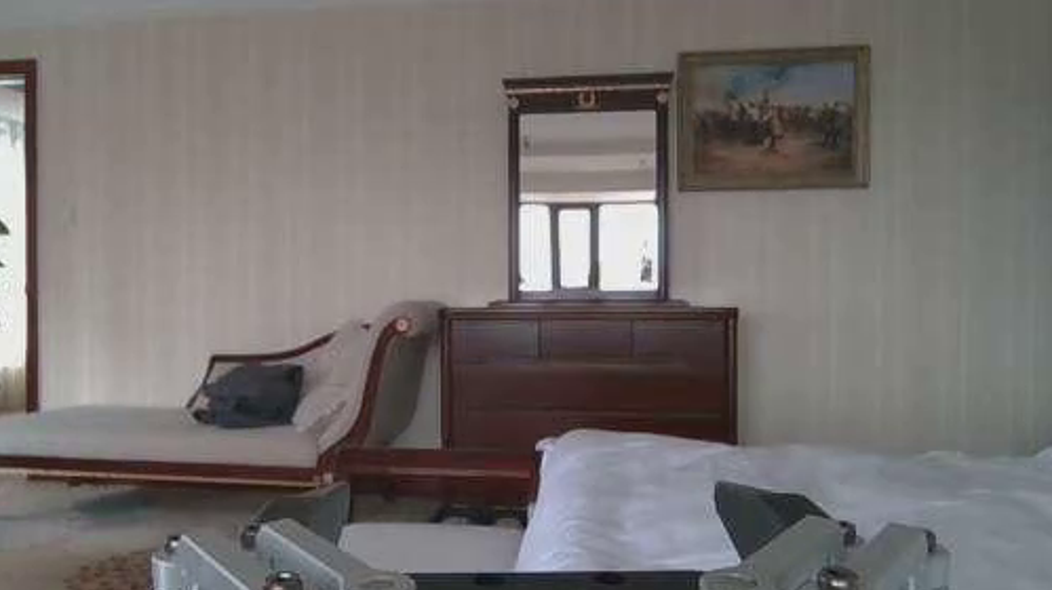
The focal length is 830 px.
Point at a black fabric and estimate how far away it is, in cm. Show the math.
Location: (254, 395)
Edges: (203, 395), (300, 395)
Size in pixels = 300 − 203 = 97 px
True size ≈ 39.9 cm
Distance = focal length × true size / size in pixels = 830 × 39.9 / 97 = 341.4 cm
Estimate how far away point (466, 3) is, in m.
3.745
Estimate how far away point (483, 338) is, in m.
3.276
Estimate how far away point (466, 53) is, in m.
3.749
